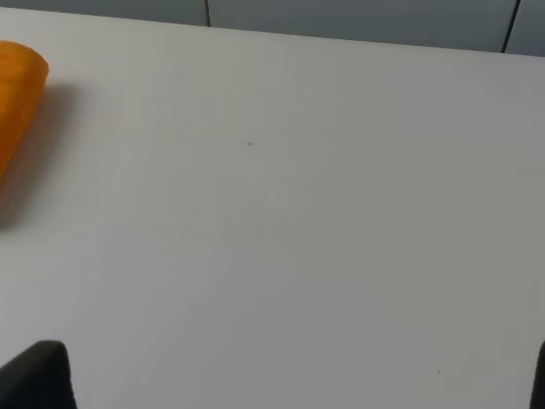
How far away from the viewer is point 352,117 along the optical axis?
22.68 inches

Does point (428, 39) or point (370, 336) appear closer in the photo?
point (370, 336)

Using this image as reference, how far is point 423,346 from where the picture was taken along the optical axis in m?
0.397

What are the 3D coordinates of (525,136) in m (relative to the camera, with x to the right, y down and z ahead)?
(0.236, -0.063, 0.552)

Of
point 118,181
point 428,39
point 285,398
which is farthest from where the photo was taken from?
point 428,39

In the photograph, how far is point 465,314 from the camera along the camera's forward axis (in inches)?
16.32

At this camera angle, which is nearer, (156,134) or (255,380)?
(255,380)

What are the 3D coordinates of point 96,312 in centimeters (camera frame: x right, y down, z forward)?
(-12.5, 7.6, 42.2)

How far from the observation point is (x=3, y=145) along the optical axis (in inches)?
19.97

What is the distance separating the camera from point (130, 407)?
0.373 metres

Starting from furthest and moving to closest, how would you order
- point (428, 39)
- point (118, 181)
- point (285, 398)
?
point (428, 39) > point (118, 181) > point (285, 398)

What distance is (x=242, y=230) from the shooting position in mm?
473

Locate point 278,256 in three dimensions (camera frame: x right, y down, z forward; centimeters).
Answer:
(0.5, 4.0, 45.4)

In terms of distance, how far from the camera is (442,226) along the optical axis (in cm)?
47.4

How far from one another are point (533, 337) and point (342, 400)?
139 mm

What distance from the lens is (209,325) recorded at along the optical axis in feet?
1.354

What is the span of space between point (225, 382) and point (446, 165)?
278 millimetres

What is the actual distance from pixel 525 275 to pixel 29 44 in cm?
56.1

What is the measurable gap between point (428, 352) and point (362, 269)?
80mm

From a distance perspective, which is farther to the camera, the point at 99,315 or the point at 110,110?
the point at 110,110

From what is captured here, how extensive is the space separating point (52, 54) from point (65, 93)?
7.9 cm

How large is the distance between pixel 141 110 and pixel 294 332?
11.51 inches

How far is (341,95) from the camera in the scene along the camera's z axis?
0.600 m
